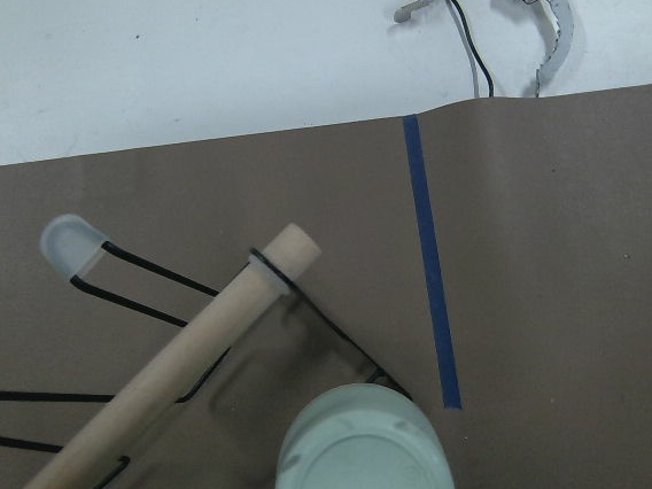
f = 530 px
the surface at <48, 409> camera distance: 34.1 cm
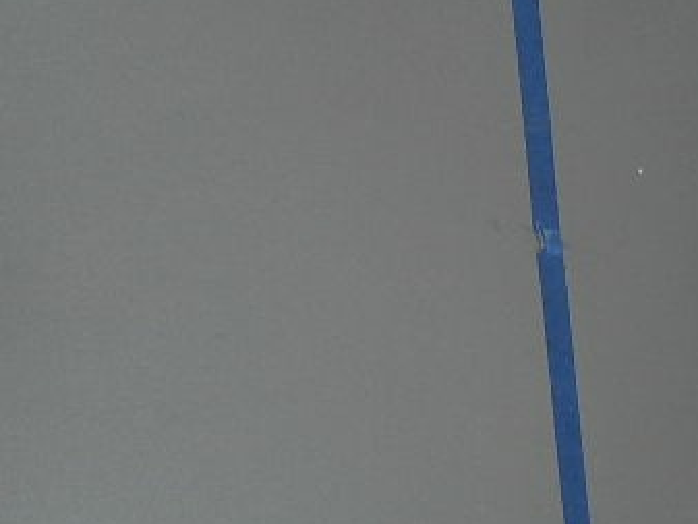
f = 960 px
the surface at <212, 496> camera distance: 38.3 cm
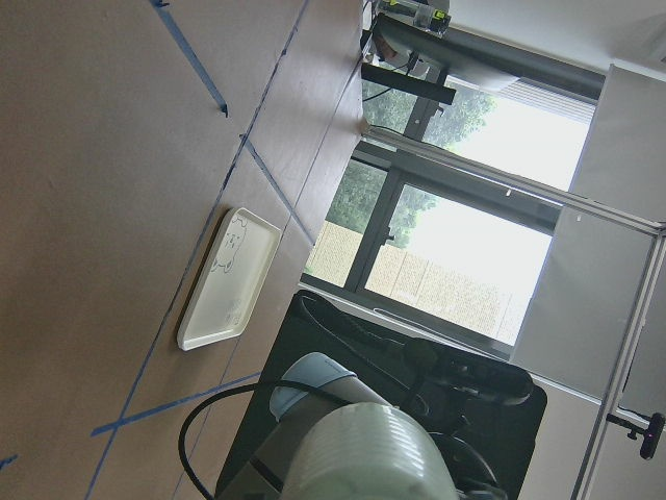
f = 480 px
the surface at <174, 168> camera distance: 50.6 cm
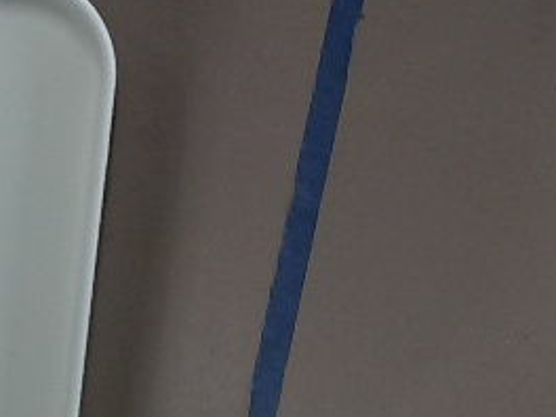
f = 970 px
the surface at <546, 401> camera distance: 33.2 cm
